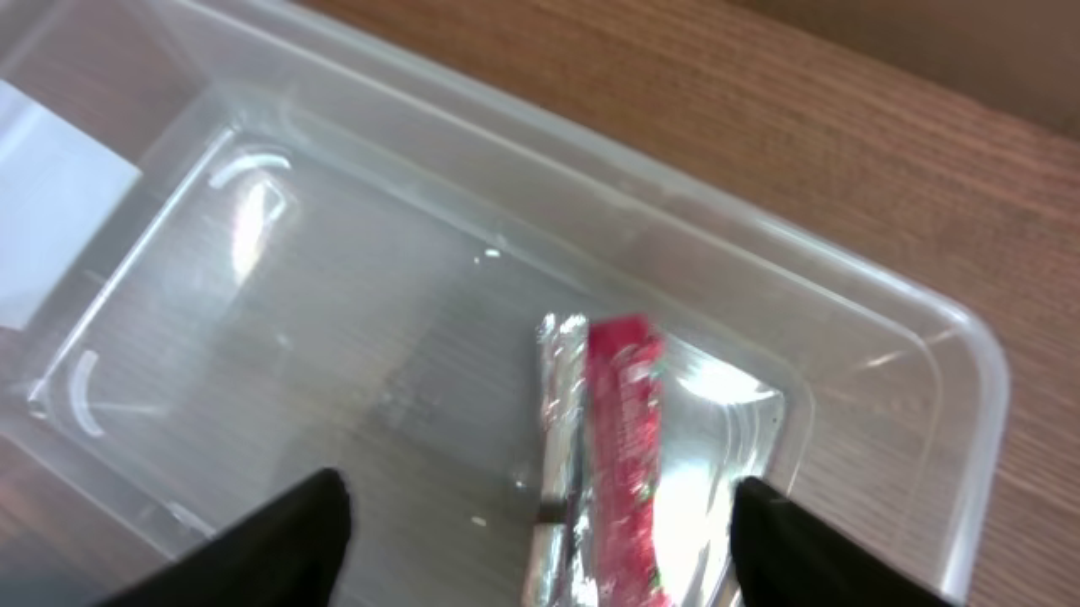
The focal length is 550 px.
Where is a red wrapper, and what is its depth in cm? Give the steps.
Pixel: (625, 339)
Endpoints: (592, 463), (658, 460)
Span in the image = sqrt((658 - 592)^2 + (463 - 460)^2) = 66 px
True span: about 2.2 cm
Depth = focal length * true span / span in the image = 550 * 2.2 / 66 = 18.3 cm
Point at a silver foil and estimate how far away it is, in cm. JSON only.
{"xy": [564, 329], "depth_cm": 20.8}
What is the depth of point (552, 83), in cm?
27.9
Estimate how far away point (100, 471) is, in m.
0.23
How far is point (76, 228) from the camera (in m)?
0.23
